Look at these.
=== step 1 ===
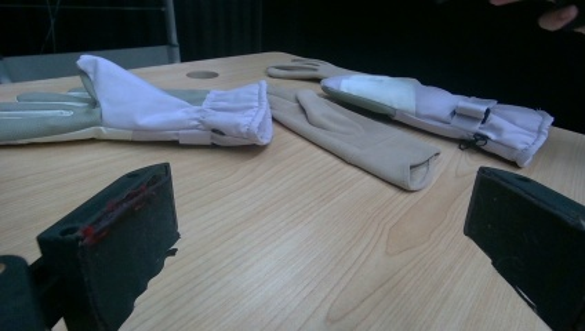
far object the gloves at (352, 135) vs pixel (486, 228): The gloves at (352, 135).
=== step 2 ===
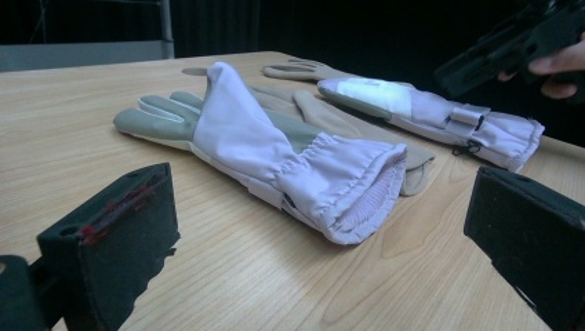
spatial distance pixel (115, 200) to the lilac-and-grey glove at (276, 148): 5.6 in.
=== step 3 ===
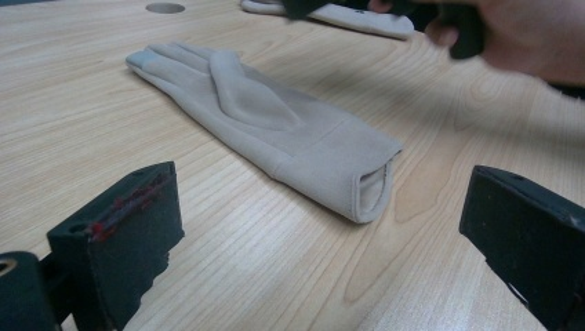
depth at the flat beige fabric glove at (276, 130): 8.6 in.
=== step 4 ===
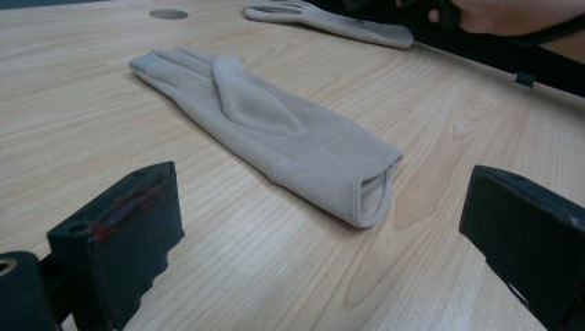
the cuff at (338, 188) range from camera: 6.9 in.
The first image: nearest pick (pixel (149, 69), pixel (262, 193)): Pixel (262, 193).
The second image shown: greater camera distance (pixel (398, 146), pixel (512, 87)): Pixel (512, 87).
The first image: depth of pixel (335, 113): 12.5 in.
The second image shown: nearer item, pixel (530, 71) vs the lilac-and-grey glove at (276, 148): The lilac-and-grey glove at (276, 148).
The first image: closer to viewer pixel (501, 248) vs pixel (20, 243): Pixel (501, 248).
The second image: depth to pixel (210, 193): 8.2 in.
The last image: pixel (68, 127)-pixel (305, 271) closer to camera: Pixel (305, 271).
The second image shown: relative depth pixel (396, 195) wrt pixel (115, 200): 5.7 in.
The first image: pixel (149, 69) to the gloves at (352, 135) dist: 14.3 in.
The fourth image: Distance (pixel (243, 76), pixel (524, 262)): 9.1 in.
